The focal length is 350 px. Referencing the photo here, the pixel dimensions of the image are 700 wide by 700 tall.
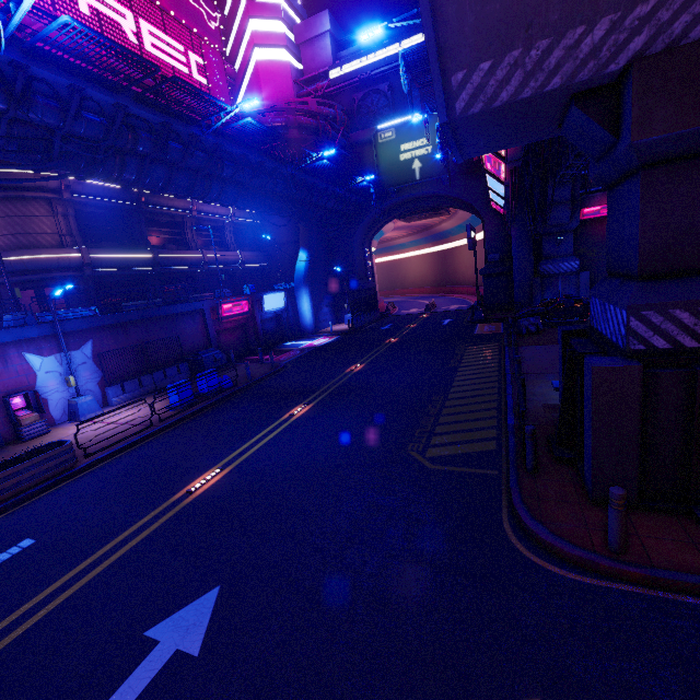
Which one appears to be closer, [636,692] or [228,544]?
[636,692]

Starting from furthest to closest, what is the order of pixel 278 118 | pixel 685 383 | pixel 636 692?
pixel 278 118 > pixel 685 383 > pixel 636 692

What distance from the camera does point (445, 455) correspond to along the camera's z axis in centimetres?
939

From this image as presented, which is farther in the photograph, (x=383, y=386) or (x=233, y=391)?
(x=233, y=391)

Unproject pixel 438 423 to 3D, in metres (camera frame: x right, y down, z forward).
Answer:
(2.86, 2.39, 11.35)

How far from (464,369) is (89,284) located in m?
24.1

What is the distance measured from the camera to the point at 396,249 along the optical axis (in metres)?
72.3

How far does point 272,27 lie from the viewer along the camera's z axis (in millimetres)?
35688

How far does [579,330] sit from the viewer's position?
29.5 ft

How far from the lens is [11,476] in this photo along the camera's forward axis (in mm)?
9938

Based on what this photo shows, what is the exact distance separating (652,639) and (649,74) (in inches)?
314

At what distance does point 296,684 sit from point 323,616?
929 millimetres

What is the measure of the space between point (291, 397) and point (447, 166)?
18714 millimetres

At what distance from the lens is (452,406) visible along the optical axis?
1260 cm

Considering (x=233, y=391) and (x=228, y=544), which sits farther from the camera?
(x=233, y=391)

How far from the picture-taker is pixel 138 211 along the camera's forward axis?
2659 centimetres

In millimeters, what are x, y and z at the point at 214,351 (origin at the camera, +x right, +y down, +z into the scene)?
(-9009, 109, 23344)

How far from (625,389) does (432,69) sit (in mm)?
6363

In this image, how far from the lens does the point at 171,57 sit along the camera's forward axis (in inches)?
1106

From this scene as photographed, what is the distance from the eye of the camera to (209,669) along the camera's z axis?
480 centimetres

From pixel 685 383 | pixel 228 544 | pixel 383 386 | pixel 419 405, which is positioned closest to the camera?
pixel 685 383

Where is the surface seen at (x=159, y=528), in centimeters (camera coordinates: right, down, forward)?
(-436, 408, 799)

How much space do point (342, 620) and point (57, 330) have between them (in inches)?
700
